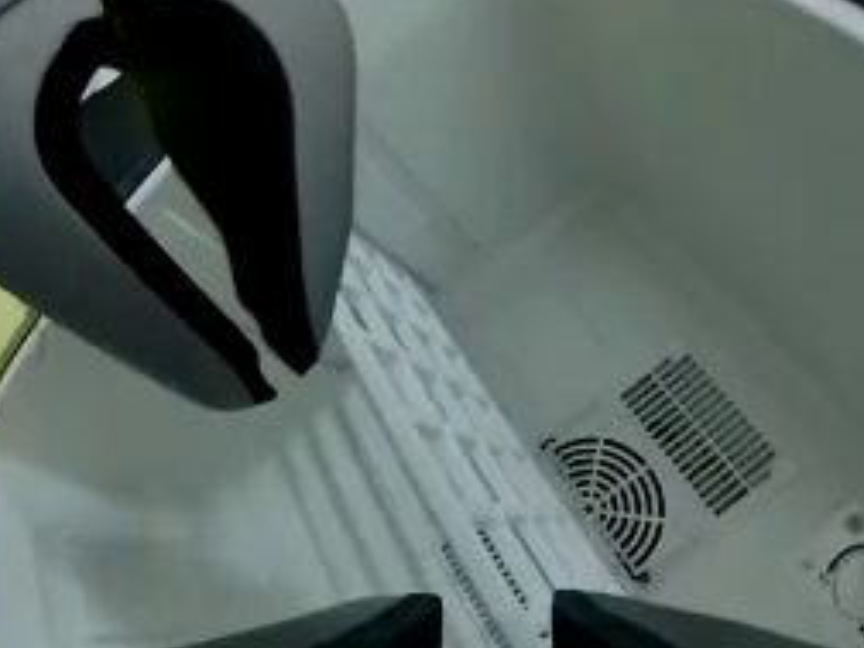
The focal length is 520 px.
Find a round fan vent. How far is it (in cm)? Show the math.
Location: (615, 488)
Edge pixels: (581, 435), (657, 546)
Apparent size = √((657 - 581)² + (546 - 435)²) = 135 px
True size ≈ 7.5 cm
Distance = focal length · true size / apparent size = 520 · 7.5 / 135 = 28.9 cm
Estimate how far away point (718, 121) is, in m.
0.175
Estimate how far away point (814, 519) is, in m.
0.239
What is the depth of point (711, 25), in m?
0.138
